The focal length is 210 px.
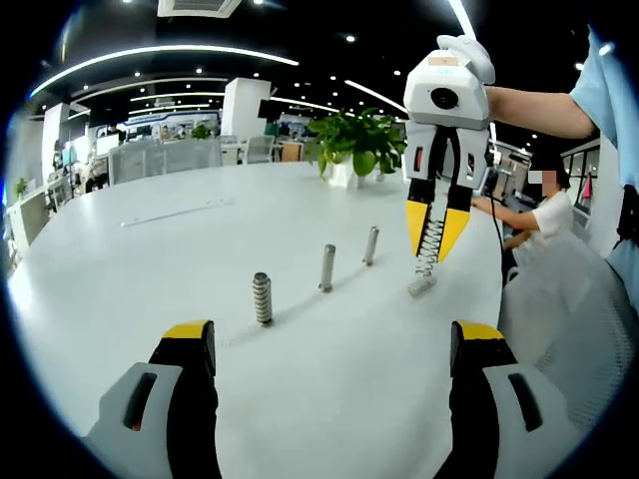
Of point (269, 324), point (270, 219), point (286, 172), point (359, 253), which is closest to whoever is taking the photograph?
point (269, 324)

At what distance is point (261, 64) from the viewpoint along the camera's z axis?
11.939 ft

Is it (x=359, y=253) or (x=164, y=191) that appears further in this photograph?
(x=164, y=191)

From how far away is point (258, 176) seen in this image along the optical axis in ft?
2.580

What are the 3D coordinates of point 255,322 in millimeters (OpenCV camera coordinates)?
(-71, 88, 184)

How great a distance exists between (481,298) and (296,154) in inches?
180.58

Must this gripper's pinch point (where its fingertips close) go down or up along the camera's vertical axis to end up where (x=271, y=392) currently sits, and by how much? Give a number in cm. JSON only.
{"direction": "down", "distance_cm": 6.2}

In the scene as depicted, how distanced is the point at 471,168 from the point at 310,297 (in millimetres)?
211

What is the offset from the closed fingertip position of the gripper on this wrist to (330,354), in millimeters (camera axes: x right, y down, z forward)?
(-1, 48, 48)

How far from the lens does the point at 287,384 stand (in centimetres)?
13.1

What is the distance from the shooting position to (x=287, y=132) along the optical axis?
544.8 cm

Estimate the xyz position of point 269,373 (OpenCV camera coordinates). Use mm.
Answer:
(-47, 113, 137)

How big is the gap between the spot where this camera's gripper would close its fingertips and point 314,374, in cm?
6.4

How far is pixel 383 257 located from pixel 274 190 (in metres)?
0.419

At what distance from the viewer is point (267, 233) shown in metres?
0.361

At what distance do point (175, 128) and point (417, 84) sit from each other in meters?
6.222

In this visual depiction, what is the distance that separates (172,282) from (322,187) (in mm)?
579

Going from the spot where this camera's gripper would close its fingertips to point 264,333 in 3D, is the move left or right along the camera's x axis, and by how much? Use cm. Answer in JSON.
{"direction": "left", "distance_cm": 6.3}

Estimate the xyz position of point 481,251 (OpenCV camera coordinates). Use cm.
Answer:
(35.1, 4.3, 39.0)

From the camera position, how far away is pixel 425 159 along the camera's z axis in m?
0.169

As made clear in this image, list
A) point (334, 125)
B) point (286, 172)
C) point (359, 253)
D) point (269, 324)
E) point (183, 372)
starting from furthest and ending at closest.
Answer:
1. point (286, 172)
2. point (334, 125)
3. point (359, 253)
4. point (269, 324)
5. point (183, 372)

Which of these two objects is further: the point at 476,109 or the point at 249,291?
the point at 249,291

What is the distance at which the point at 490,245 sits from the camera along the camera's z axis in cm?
43.0

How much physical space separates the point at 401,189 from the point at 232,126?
4990mm

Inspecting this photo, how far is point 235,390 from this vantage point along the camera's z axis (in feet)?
0.380

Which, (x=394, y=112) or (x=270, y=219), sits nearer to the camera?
(x=270, y=219)

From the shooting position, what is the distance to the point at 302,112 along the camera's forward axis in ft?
18.680
